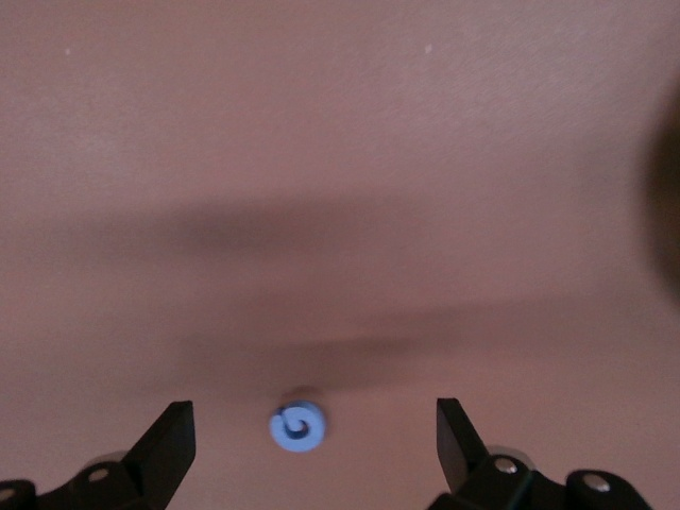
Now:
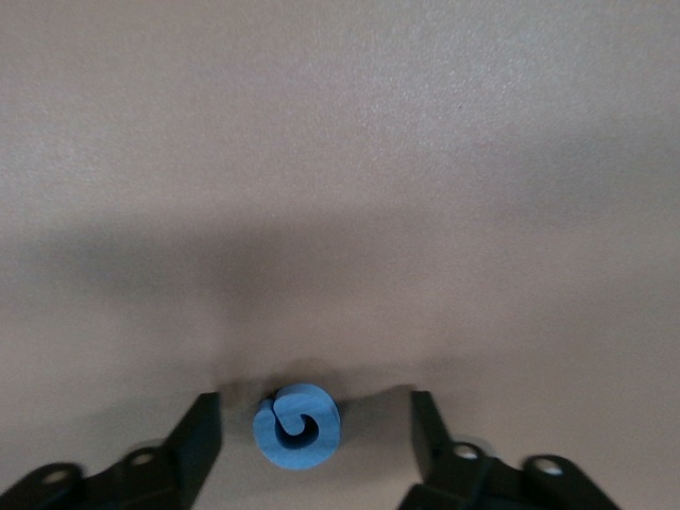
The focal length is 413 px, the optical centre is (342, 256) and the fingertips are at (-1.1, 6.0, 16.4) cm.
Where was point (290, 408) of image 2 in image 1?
[292, 415]
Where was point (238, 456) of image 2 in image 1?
[259, 440]
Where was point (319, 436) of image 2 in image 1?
[310, 433]
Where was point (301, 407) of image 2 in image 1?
[299, 415]
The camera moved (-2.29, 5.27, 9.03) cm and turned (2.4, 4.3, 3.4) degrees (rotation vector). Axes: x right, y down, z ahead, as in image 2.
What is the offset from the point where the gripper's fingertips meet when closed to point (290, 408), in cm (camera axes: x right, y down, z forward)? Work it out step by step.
Match in image 1: (292, 415)
Lens distortion: small
Corrected for the turn = (292, 415) rotated by (-2.4, -4.3, -3.4) degrees = (269, 441)
Shift in y = 441 - 408 = 33 px
Pixels from centre = 441 - 256 = 185 px
Depth = (focal length * move down - pixels from centre * move ahead) / shift = (413 * 5.27 - 185 * 9.03) / 33 = (2176.51 - 1670.55) / 33 = 505.96 / 33 = 15.3 cm
Right of the camera = (x - centre x) * depth / focal length = (290 - 342) * 15.3 / 413 = -1.9 cm
Down from the camera = (y - centre y) * depth / focal length = (408 - 256) * 15.3 / 413 = 5.6 cm
Offset = (right, down, depth) - fingertips = (-1.9, 5.6, 15.3) - (-1.1, 6.0, 16.4) = (-0.8, -0.4, -1.1) cm
Would closing now pinch that exact spot? yes
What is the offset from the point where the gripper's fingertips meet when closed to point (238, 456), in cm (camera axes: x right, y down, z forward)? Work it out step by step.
Match in image 1: (259, 440)
Lens distortion: small, but the point shifts too little to triangulate reliably
Estimated depth: about 16.2 cm
Right of the camera = (x - centre x) * depth / focal length = (238 - 342) * 16.2 / 413 = -4.1 cm
Down from the camera = (y - centre y) * depth / focal length = (456 - 256) * 16.2 / 413 = 7.8 cm
Offset = (right, down, depth) - fingertips = (-4.1, 7.8, 16.2) - (-1.1, 6.0, 16.4) = (-3.0, 1.8, -0.2) cm
Would closing now pinch that exact spot? no
